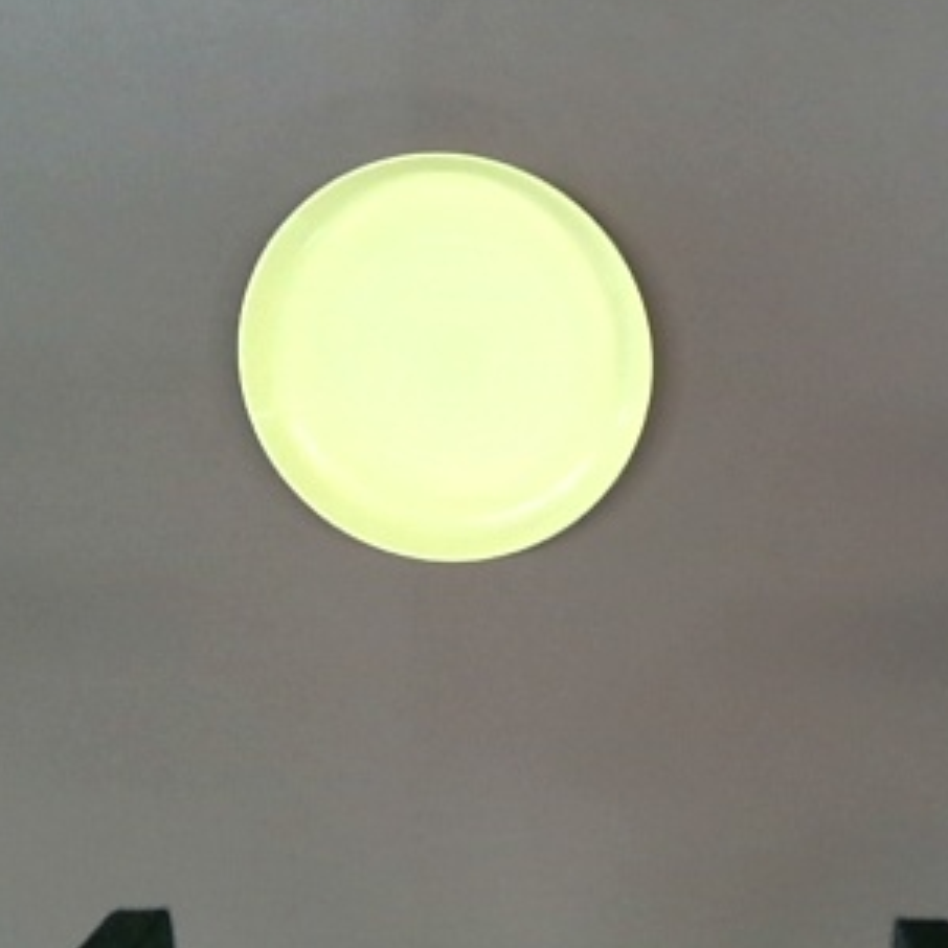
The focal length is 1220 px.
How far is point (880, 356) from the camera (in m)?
0.557
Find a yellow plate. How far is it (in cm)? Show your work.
Pixel: (447, 343)
Edges: (240, 357), (651, 357)
Span in the image = 651 - 240 = 411 px
True span ≈ 18.4 cm
Distance from the camera = focal length · true span / span in the image = 1220 · 18.4 / 411 = 54.6 cm
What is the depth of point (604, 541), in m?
0.583
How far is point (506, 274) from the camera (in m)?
0.543
